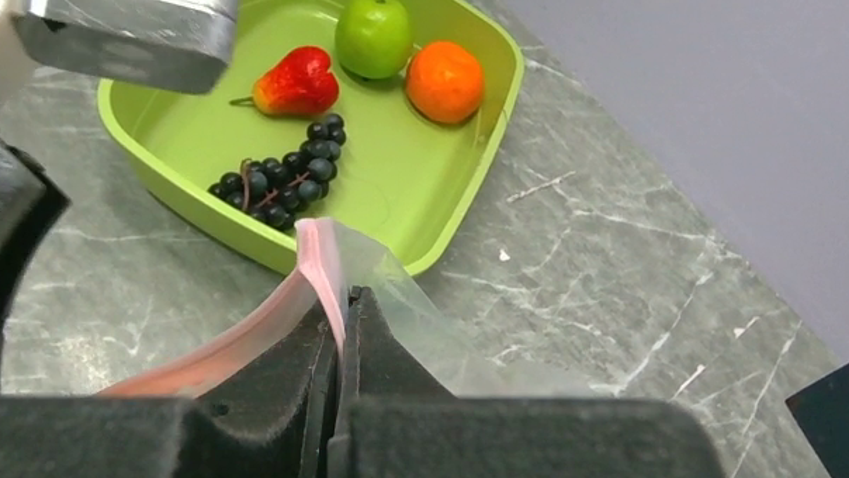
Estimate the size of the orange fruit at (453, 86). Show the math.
Real span ≈ 7.9 cm
Opposite edges: (409, 64), (480, 100)
Span in pixels = √((480 − 409)² + (100 − 64)²) = 80 px
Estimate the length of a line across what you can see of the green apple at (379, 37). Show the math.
Real span ≈ 7.3 cm
Opposite edges: (335, 37), (411, 37)
Span in pixels = 411 − 335 = 76 px
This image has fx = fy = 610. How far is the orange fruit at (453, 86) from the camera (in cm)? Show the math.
Distance from the camera = focal length × real span ÷ span in pixels = 610 × 7.9 ÷ 80 = 60.2 cm
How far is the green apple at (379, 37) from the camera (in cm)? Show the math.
Distance from the camera = focal length × real span ÷ span in pixels = 610 × 7.3 ÷ 76 = 58.6 cm
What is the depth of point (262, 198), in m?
0.47
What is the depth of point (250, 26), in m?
0.60
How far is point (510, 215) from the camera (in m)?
0.58
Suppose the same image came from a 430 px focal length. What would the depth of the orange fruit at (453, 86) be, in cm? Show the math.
Distance from the camera = focal length × real span ÷ span in pixels = 430 × 7.9 ÷ 80 = 42.5 cm
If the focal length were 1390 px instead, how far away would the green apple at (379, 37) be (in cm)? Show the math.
Distance from the camera = focal length × real span ÷ span in pixels = 1390 × 7.3 ÷ 76 = 133.5 cm
